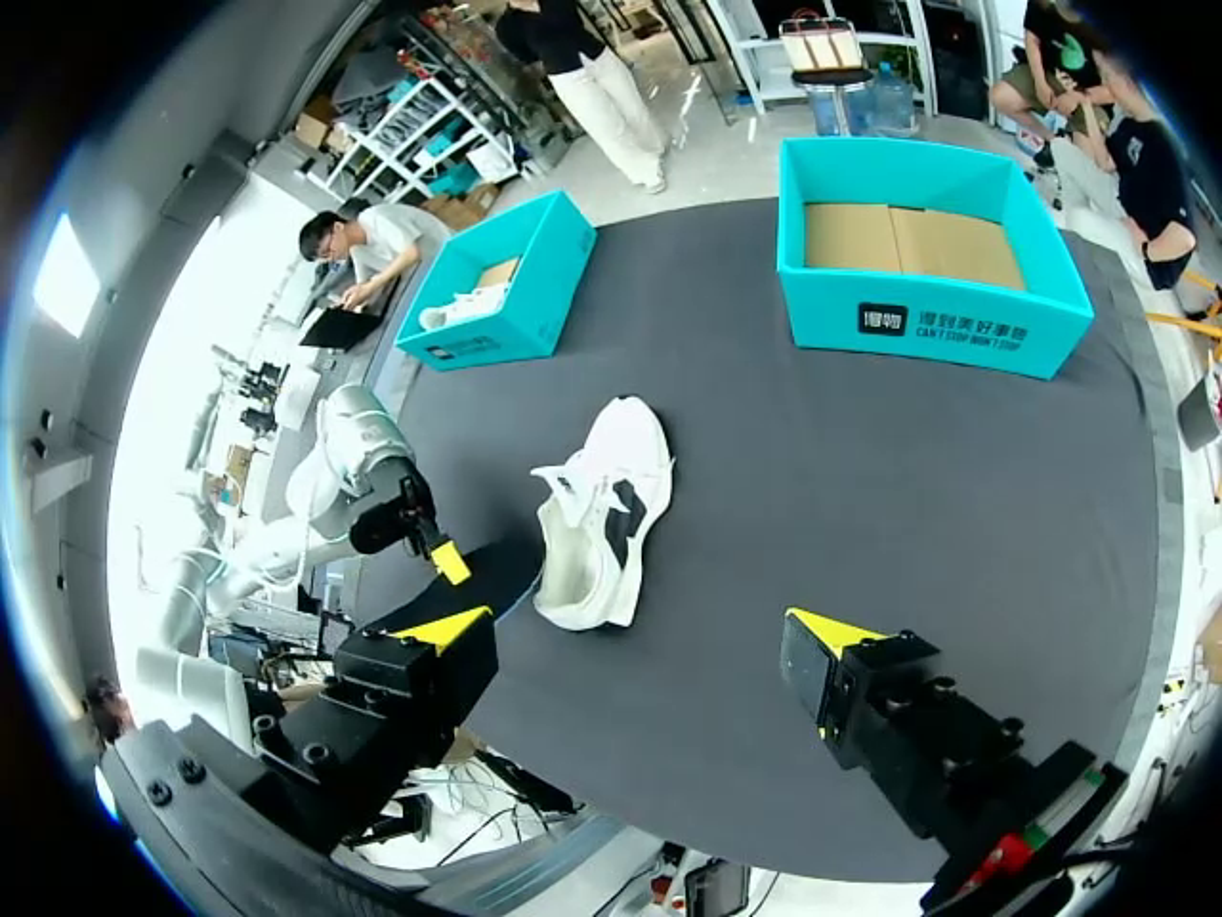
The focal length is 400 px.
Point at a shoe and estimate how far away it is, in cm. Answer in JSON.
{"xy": [608, 501], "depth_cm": 42.9}
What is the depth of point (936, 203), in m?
0.389
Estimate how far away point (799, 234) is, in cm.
43.8
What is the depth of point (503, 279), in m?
0.811
